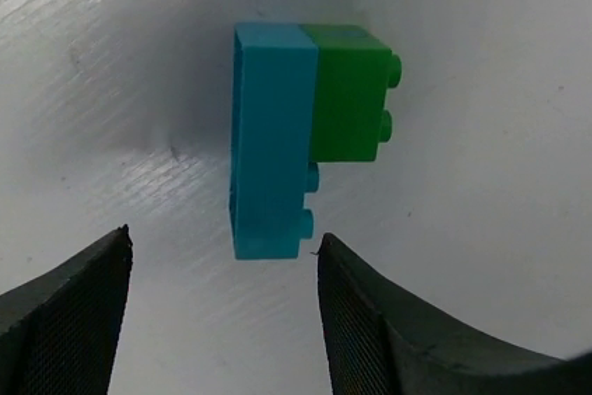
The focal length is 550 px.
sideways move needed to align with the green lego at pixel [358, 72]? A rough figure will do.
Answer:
That's 4 cm right.
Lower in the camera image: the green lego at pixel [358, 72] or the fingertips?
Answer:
The fingertips are lower in the camera image.
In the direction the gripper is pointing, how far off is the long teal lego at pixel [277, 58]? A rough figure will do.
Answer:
3 cm in the pointing direction.
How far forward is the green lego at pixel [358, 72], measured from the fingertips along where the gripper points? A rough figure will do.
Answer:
Estimated 3 cm.
